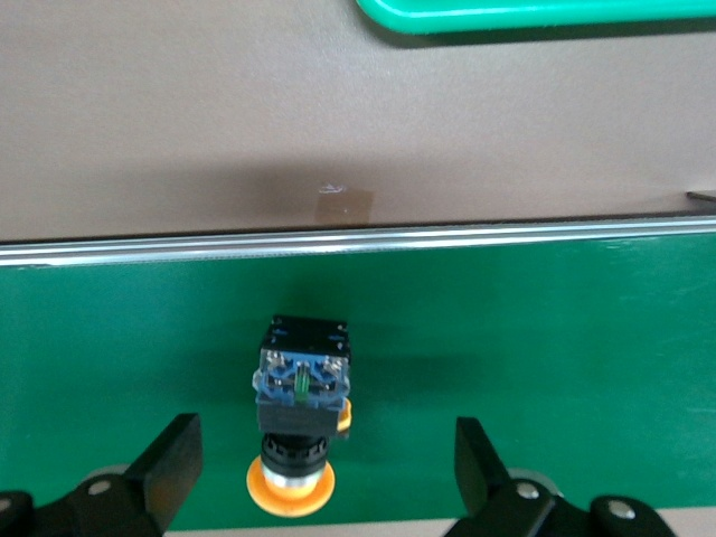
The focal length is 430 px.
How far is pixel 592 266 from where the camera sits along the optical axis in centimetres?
17.7

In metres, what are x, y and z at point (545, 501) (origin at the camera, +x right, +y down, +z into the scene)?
(0.043, 0.054, 0.100)

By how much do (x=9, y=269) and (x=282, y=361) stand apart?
0.122 metres

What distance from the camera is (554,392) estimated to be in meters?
0.197

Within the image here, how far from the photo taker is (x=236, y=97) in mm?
219

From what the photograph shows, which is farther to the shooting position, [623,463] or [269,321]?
[623,463]

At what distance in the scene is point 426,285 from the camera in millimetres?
178

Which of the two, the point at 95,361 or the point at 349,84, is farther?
the point at 349,84

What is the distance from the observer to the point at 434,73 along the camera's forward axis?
21.6 centimetres

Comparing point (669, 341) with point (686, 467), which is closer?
point (669, 341)

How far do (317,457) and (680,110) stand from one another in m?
0.246

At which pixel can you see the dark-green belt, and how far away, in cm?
(537, 337), 18.7 cm

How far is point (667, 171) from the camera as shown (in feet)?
0.767

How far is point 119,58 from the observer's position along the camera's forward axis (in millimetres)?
211

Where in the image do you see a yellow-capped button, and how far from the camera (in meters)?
(300, 386), 0.149 meters

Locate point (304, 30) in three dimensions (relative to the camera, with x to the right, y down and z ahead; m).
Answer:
(-0.027, -0.116, 0.209)

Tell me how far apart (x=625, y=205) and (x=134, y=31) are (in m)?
0.271

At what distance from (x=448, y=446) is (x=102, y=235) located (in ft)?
0.712

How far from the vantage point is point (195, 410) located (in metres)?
0.198
